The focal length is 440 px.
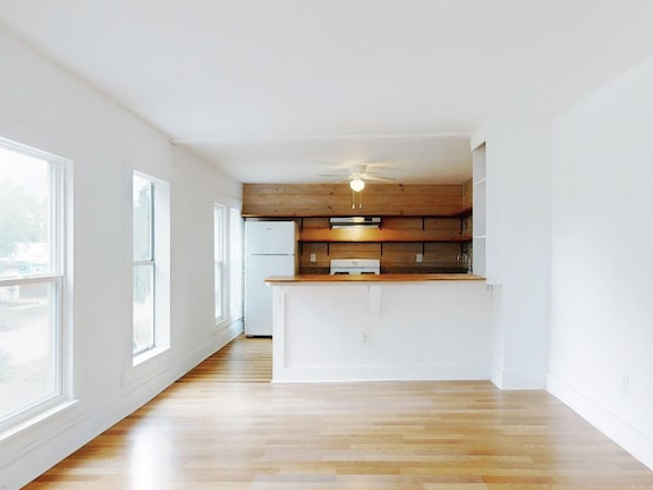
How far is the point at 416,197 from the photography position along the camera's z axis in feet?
22.5

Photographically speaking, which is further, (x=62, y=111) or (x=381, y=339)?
(x=381, y=339)

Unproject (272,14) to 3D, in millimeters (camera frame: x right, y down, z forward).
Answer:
(-244, -1052, 2035)

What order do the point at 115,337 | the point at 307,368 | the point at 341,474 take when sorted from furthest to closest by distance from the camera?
1. the point at 307,368
2. the point at 115,337
3. the point at 341,474

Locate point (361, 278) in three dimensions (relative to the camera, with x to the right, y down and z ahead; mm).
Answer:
(333, 320, 4215)

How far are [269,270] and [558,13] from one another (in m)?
5.09

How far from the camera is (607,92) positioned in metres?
2.91

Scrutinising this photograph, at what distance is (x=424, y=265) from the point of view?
700 centimetres

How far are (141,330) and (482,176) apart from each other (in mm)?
3451

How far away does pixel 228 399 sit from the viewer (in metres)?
3.74

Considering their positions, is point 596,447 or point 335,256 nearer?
point 596,447

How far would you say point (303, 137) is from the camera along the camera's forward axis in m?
4.10

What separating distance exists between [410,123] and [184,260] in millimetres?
2612

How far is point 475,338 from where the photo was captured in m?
4.20

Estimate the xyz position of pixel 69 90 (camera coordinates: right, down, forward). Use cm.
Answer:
(-157, -95, 277)

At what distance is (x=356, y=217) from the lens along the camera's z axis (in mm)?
6769

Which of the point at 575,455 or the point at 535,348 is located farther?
the point at 535,348

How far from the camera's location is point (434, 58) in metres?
2.46

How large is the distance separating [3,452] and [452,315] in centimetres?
346

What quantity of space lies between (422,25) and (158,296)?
10.7 ft

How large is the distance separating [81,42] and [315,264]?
5.13m

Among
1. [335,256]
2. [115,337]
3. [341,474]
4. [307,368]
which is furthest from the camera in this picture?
[335,256]

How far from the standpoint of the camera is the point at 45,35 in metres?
2.28
